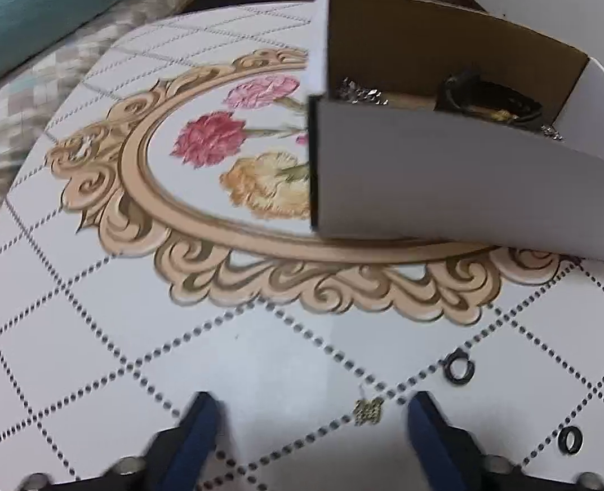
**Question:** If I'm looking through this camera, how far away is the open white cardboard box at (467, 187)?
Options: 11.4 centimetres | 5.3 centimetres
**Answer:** 11.4 centimetres

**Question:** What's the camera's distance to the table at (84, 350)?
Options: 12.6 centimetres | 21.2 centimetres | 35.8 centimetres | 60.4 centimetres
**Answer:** 12.6 centimetres

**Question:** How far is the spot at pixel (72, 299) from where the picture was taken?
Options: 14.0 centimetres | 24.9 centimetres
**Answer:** 14.0 centimetres

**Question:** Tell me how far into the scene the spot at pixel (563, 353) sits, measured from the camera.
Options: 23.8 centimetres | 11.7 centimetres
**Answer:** 11.7 centimetres

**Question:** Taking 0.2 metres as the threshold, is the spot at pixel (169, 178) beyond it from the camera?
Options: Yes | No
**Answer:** No

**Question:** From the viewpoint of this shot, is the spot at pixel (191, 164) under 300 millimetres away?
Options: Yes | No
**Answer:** Yes

